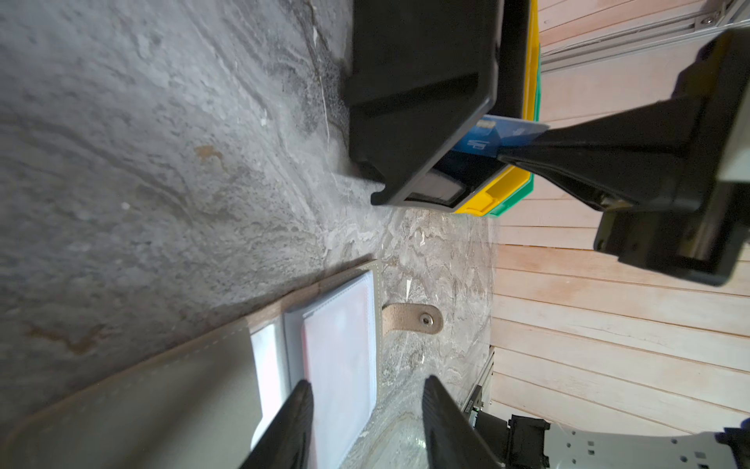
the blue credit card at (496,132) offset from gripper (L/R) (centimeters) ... 7.6 right
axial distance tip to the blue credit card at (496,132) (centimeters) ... 9.8
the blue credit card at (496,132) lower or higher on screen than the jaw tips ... higher
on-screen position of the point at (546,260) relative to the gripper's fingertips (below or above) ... above
